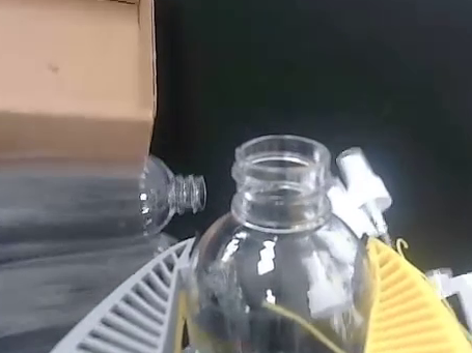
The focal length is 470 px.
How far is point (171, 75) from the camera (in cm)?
33.6
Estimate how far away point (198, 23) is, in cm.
37.8
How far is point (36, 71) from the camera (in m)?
0.284
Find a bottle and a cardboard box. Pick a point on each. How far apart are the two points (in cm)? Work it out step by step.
Bottle: pixel (276, 278), depth ≈ 10.2 cm
Cardboard box: pixel (54, 43), depth ≈ 30.2 cm
Gap across the image ≈ 17.8 cm
Depth gap = 30.2 - 10.2 = 20.0 cm
Total distance = √(gap across the image² + depth gap²) = √(17.8² + 20.0²) = 26.8 cm
